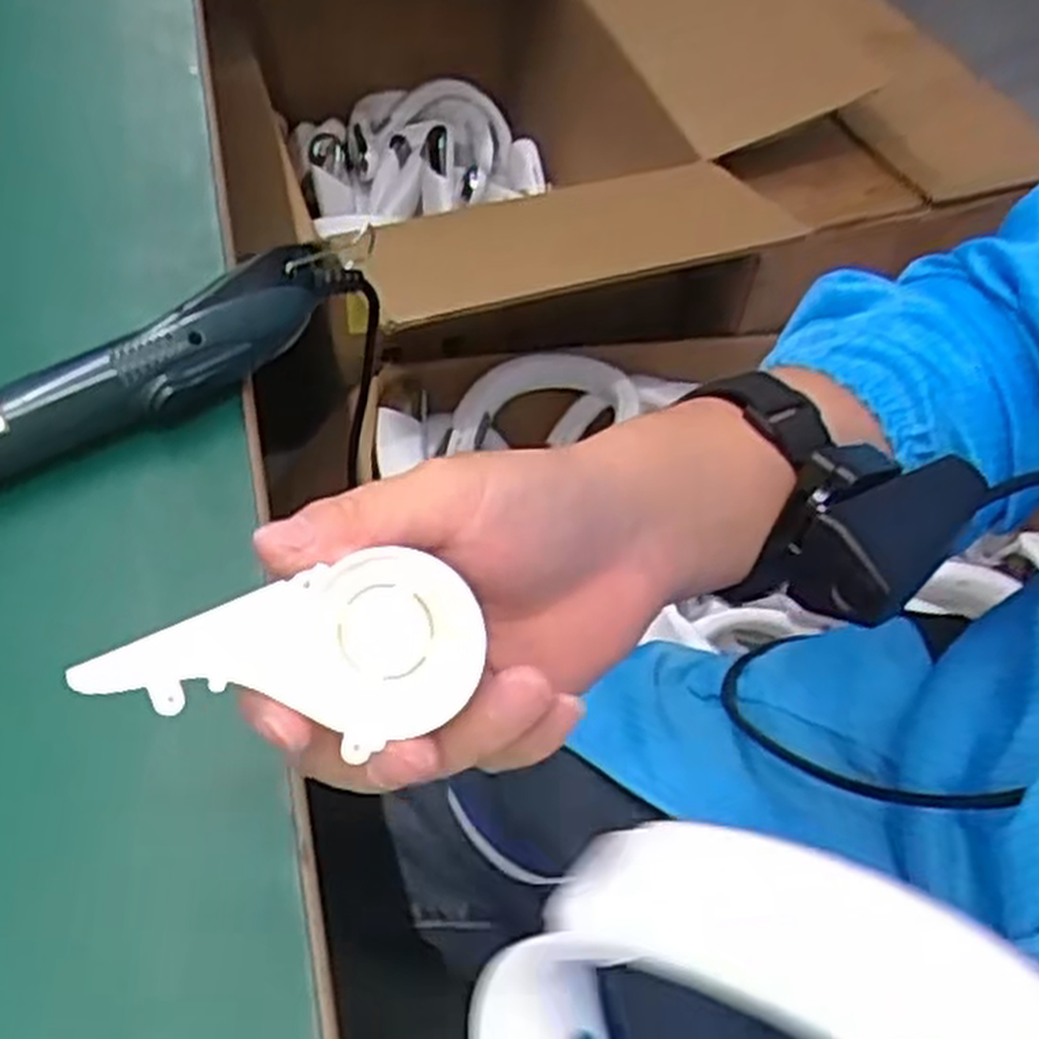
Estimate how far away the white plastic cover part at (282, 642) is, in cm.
25.3
